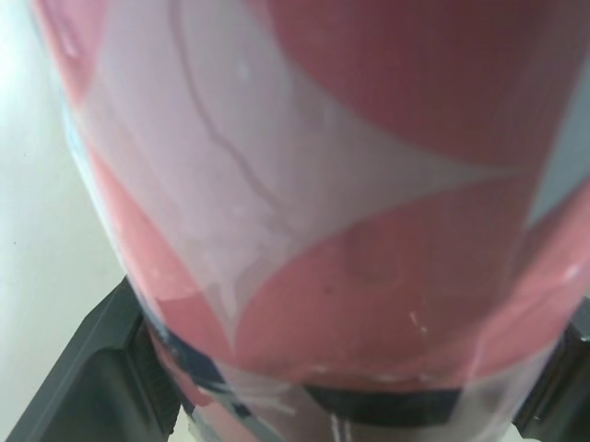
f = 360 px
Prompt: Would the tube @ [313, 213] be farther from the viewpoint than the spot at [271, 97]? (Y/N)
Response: N.

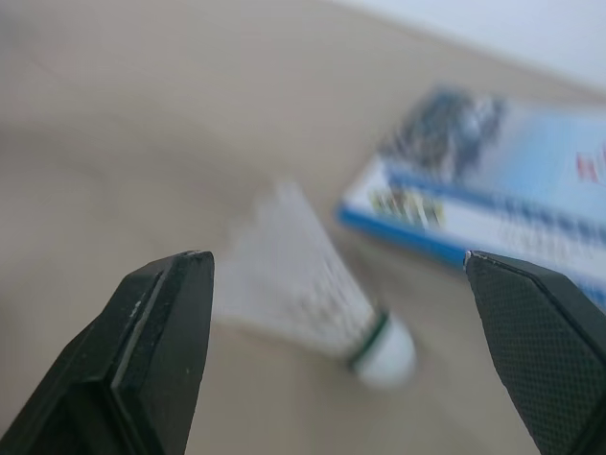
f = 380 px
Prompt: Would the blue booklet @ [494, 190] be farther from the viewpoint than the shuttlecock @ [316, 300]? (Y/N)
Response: Y.

